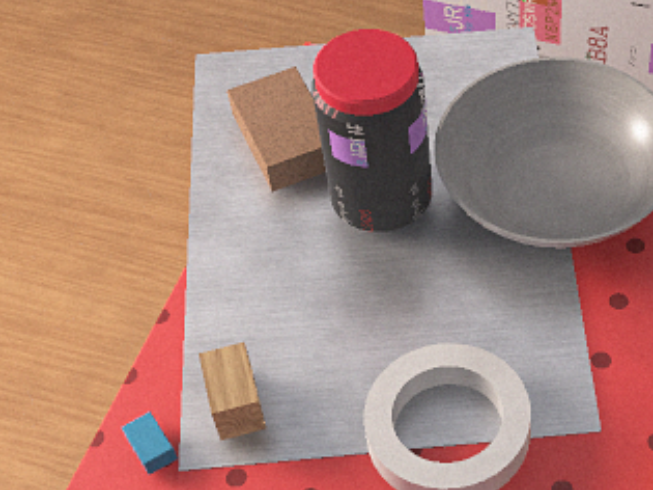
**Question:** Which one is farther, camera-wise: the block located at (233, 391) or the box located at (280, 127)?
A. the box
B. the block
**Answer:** A

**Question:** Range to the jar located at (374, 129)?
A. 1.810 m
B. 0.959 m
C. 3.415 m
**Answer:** B

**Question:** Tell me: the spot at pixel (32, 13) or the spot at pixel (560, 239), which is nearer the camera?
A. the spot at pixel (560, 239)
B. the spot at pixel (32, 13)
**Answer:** A

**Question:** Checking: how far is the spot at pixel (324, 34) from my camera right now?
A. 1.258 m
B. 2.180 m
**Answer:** B

